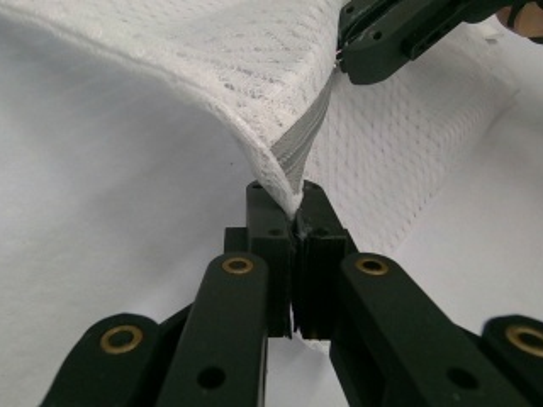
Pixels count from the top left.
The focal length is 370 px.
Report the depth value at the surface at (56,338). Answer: 96 mm
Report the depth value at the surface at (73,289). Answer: 102 mm
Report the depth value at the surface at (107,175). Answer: 117 mm
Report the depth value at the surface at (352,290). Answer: 66 mm
